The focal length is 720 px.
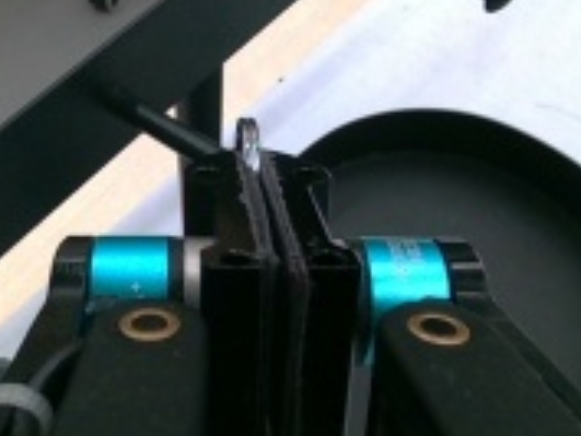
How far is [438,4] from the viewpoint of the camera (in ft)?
1.358

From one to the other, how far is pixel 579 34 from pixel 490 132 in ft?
0.382

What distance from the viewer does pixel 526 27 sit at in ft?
1.333

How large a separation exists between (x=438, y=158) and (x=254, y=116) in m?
0.092

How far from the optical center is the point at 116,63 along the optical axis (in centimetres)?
12.2

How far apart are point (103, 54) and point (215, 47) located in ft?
0.101

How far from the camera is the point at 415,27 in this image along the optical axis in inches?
15.85

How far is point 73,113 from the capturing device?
119mm

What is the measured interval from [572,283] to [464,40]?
0.148 metres

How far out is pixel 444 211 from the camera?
0.336 meters

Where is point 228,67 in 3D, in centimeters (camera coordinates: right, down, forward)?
(-3.6, -8.4, 39.2)

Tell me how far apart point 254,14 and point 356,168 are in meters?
0.199

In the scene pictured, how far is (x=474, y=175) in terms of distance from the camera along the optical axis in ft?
1.131

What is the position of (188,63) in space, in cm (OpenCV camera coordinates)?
(-2.0, -3.1, 13.9)

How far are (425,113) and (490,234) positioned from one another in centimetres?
6.1

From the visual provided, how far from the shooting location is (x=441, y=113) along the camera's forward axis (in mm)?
329

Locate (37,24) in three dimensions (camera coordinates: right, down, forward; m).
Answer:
(-0.491, -0.377, 1.313)

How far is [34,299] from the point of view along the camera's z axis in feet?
1.036
